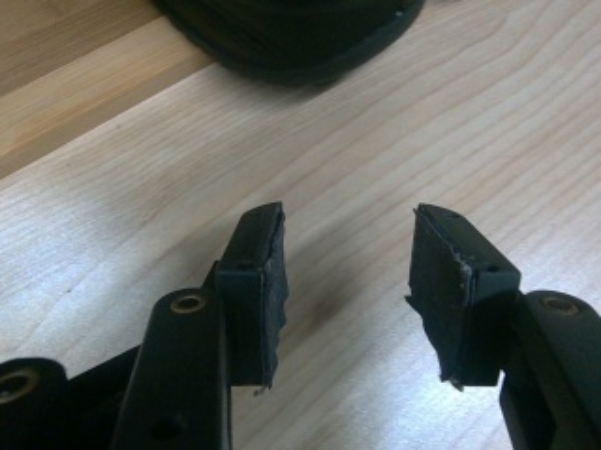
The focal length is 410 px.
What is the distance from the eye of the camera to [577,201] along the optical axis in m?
0.150

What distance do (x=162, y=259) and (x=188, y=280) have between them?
12mm

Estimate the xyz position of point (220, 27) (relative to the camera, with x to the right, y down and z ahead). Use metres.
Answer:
(-0.025, -0.062, 0.129)

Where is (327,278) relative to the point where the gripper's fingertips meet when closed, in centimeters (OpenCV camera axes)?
(-0.3, 1.1, 2.5)

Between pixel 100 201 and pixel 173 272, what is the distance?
37 mm

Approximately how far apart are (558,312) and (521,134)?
0.368ft

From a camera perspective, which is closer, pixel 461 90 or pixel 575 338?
pixel 575 338

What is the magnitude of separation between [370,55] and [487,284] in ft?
0.287

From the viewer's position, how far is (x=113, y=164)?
14.7cm

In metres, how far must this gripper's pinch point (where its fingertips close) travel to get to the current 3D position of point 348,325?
0.034

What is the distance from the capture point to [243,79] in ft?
0.518

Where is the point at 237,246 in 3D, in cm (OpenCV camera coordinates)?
(-1.3, 0.4, 8.2)

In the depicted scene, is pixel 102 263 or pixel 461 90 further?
pixel 461 90

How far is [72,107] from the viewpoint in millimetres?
141

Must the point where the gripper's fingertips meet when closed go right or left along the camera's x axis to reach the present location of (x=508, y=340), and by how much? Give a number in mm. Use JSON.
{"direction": "right", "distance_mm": 26}

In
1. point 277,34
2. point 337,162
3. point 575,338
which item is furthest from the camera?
point 337,162

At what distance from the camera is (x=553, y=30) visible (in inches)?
6.69

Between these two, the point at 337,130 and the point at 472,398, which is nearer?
the point at 472,398

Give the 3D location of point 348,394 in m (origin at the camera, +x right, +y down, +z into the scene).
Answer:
(0.015, 0.054, 0.129)

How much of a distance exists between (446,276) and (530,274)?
0.080m

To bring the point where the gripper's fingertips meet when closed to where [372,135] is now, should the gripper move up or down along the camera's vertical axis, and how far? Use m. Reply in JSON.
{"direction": "up", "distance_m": 0.041}

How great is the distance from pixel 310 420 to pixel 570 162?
135mm

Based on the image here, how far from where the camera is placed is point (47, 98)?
0.465ft

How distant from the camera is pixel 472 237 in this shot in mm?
82

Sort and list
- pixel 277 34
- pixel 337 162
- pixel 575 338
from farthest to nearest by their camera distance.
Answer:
pixel 337 162
pixel 277 34
pixel 575 338

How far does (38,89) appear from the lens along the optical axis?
0.467 feet

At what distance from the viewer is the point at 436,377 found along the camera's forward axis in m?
0.131
